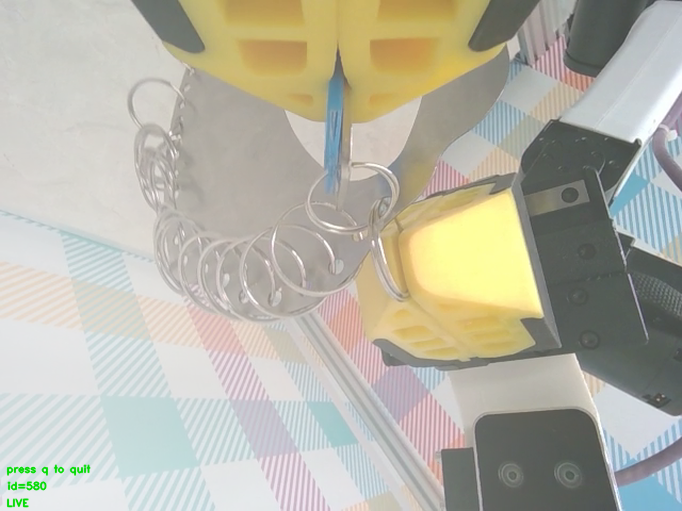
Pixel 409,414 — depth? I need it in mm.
~779 millimetres
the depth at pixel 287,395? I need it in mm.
~665 millimetres
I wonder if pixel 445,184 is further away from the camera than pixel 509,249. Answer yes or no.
Yes
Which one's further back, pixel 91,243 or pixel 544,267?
Pixel 91,243
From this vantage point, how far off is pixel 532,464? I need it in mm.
~141 millimetres
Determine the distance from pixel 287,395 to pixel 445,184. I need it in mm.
~532 millimetres
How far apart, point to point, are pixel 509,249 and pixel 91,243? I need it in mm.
~629 millimetres
